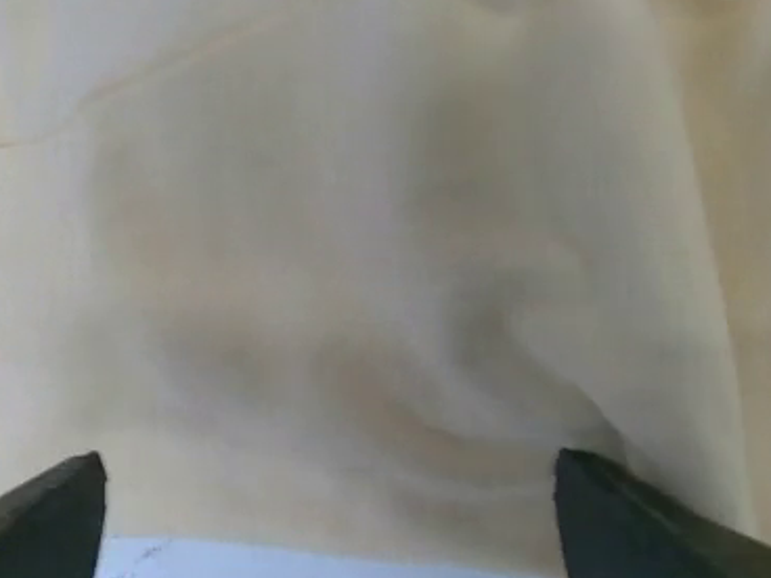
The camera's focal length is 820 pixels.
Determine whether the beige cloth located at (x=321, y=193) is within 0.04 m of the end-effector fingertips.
No
